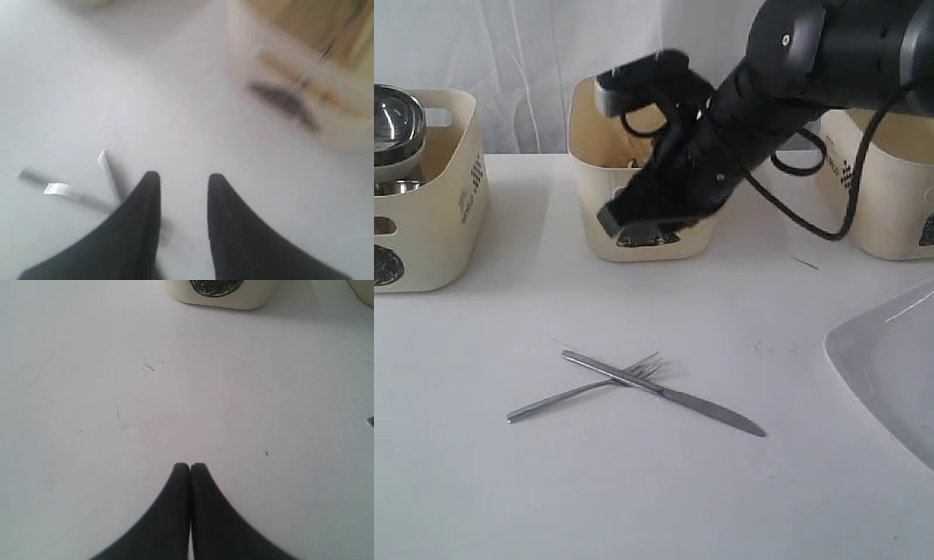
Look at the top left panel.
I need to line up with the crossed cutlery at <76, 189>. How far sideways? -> Left 0.102 m.
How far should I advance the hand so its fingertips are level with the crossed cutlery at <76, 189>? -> 0.138 m.
